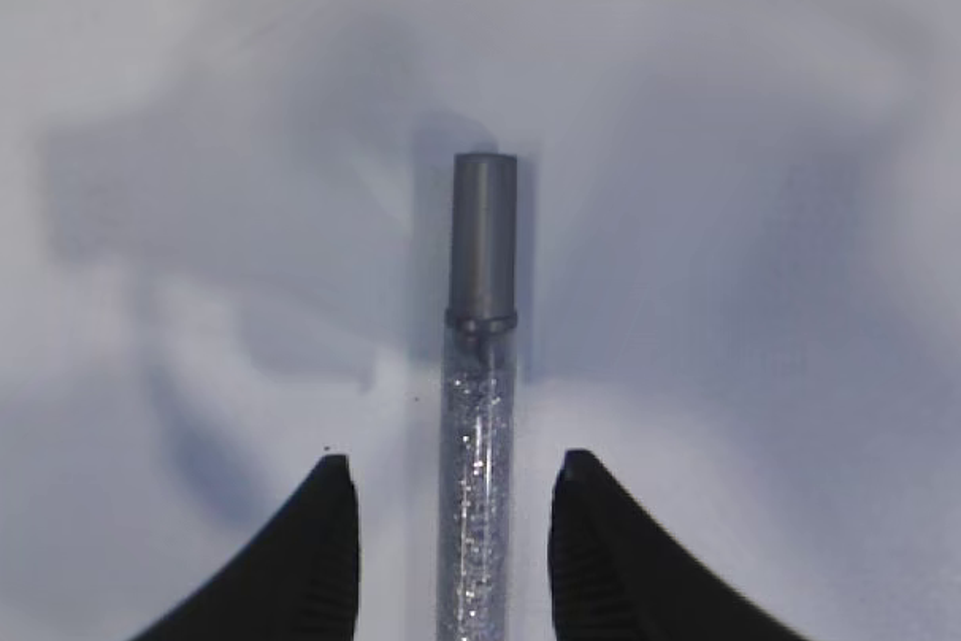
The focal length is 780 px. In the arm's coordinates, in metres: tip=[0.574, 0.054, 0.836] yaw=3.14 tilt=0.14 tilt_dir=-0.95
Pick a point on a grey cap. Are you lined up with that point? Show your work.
Grey cap: pixel (484, 243)
Going straight down, the gripper lands at: (458, 396)
Gap right in the picture ≈ 0.004 m
Gap up in the picture ≈ 0.029 m
Picture right, in the arm's axes = (cos(yaw), sin(yaw)) = (cos(3.14), sin(3.14)) = (-1.000, 0.002)
Picture up, in the arm's axes = (-sin(yaw), cos(yaw)) = (-0.002, -1.000)
Move = gap right × picture right + gap up × picture up = 0.004 × (-1.000, 0.002) + 0.029 × (-0.002, -1.000) = (-0.004, -0.029) m
Target = tip + move = (0.574, 0.054) + (-0.004, -0.029) = (0.570, 0.025) m
Length of the move = √((-0.004)² + (-0.029)²) = 0.029 m
Lined up (within 0.02 m)? 0.029 ≥ 0.02, so no
